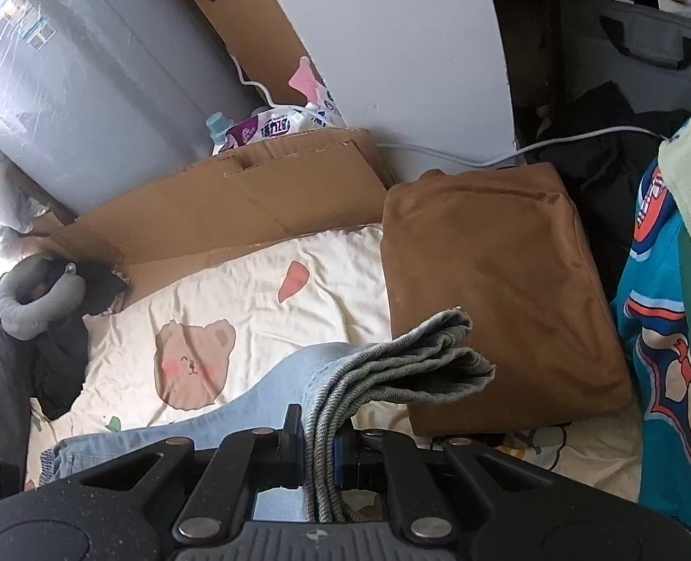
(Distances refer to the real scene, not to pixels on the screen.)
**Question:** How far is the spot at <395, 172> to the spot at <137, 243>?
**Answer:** 0.646 m.

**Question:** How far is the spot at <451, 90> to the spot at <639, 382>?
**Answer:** 0.422 m.

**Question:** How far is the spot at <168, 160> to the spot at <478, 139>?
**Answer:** 0.562 m.

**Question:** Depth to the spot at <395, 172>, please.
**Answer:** 0.590 m.

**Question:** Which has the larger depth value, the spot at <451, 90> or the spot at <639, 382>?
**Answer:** The spot at <451, 90>.

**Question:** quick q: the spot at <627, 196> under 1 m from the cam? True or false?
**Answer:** True.

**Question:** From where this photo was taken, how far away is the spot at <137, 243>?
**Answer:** 0.867 m.

